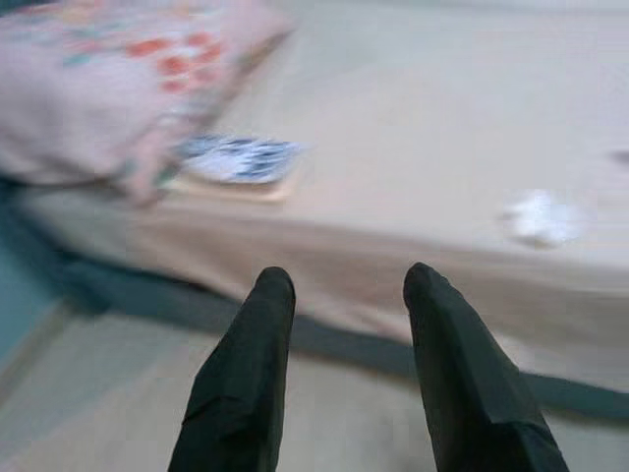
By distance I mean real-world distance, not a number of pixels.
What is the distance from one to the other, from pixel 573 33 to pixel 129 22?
0.916 metres

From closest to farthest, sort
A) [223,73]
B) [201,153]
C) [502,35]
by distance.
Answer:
[201,153] < [223,73] < [502,35]

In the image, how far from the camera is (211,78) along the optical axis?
713 millimetres

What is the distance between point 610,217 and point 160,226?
644 mm

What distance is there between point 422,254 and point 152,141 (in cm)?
42.8

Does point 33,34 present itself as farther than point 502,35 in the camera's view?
No

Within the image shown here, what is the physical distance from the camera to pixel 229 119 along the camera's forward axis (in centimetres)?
72.9

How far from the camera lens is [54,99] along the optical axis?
1.881ft

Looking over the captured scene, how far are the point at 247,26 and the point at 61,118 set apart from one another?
41.8 centimetres

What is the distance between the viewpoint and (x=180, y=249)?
655mm

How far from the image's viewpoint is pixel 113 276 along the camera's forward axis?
0.814 metres

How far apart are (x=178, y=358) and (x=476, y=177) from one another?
722 mm

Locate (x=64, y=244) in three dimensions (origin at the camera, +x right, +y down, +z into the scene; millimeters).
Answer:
(-512, 18, 801)

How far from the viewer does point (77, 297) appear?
0.914 m

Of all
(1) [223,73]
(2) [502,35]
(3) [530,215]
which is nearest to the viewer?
(3) [530,215]

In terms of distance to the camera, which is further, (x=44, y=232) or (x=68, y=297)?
(x=68, y=297)

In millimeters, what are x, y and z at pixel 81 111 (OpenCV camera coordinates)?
(-344, -179, 576)

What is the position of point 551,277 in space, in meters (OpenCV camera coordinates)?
(0.293, 0.053, 0.500)

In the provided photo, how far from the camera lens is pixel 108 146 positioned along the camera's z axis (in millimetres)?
581

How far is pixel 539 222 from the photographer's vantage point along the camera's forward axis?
52.4 centimetres

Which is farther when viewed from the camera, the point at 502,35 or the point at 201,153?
the point at 502,35

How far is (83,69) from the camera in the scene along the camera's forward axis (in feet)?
1.935

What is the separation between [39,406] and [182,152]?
67.3 cm
